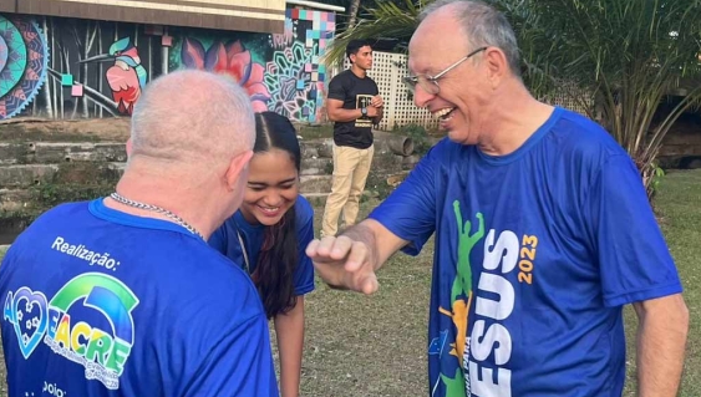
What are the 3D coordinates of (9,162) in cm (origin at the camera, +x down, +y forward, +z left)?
(-52, 1050, 487)

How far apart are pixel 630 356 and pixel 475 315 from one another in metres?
3.20

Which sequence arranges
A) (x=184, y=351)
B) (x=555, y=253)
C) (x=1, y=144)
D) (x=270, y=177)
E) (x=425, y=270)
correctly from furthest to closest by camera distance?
(x=1, y=144) > (x=425, y=270) > (x=270, y=177) > (x=555, y=253) > (x=184, y=351)

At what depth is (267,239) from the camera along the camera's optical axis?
2384mm

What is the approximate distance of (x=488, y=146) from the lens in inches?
81.8

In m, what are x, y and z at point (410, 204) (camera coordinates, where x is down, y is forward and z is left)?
(0.02, 2.26, -0.18)

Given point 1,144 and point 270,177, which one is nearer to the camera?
point 270,177

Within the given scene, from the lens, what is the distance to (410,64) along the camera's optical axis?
7.03ft

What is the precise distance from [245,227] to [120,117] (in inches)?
507

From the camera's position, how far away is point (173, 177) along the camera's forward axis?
4.82ft

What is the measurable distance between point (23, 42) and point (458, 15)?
1283 cm

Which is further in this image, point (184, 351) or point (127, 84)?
point (127, 84)

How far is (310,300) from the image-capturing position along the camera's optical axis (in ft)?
19.2

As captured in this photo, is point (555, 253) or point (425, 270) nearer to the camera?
point (555, 253)

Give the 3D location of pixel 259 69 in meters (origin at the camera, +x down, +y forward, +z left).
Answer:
(-2.75, 15.69, 1.93)

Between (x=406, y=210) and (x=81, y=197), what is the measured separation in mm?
8259

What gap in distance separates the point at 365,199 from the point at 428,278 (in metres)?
3.90

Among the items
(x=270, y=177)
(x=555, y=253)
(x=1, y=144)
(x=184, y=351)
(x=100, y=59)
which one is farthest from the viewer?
(x=100, y=59)

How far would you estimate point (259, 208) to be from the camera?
7.58ft

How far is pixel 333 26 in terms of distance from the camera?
53.6 ft

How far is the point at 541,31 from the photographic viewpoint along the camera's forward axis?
24.3ft

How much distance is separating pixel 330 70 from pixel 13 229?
27.5ft

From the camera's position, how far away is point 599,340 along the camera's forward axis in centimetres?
194
